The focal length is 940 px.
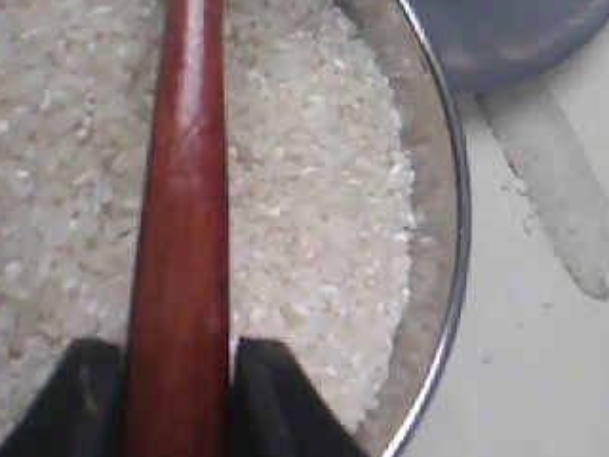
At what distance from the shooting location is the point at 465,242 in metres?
0.202

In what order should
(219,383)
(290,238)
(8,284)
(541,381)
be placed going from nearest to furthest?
(219,383), (8,284), (290,238), (541,381)

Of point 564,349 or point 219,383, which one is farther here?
point 564,349

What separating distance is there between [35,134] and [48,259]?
21mm

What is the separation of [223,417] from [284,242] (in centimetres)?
8.6

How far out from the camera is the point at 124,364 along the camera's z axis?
4.22 inches

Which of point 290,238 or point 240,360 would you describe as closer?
point 240,360

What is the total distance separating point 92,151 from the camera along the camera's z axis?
0.535ft

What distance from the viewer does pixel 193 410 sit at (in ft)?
0.343

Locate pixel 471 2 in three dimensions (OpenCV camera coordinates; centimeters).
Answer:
(5.0, -6.8, 28.6)

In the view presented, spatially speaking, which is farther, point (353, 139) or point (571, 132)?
point (571, 132)

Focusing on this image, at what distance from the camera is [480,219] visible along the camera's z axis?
0.295m

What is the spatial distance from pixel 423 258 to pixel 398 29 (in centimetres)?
4.9

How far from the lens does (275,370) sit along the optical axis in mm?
107

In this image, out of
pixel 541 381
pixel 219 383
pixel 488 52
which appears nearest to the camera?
pixel 219 383

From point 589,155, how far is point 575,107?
0.016 m

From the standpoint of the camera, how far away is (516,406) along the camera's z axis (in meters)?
0.304

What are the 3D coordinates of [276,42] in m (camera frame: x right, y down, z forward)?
(-0.006, -0.038, 0.192)

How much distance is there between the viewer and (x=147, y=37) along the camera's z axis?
6.72 inches

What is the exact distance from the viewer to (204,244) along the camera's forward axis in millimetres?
109

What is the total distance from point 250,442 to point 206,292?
0.061 feet

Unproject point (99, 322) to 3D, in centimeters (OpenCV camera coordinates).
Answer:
(-3.6, 1.7, 16.2)

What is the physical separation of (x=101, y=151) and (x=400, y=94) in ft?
0.234
